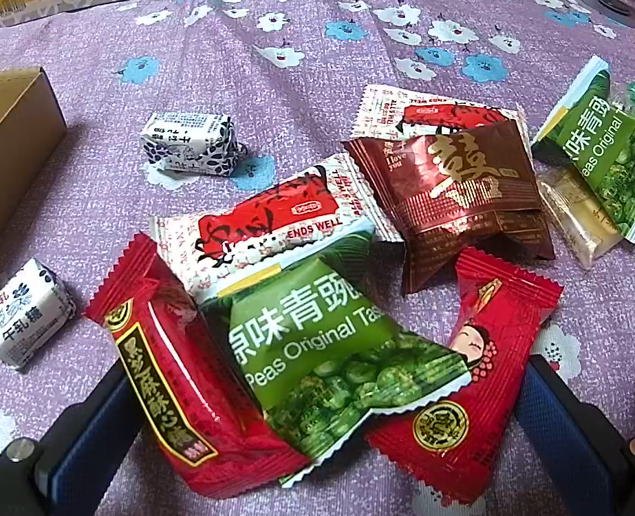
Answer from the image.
(1) Looking at this photo, what's the depth of the red cartoon-face packet seen at (465, 390)? Tell me briefly.
Solution: About 0.094 metres.
(2) Would you say the red pastry packet seen at (173, 383) is behind the spot at pixel (243, 204), depth-wise, from the camera's view?
Solution: No
(3) The spot at pixel (576, 509) is how far from the camera? Tell me briefly.
Solution: It's 0.064 metres away.
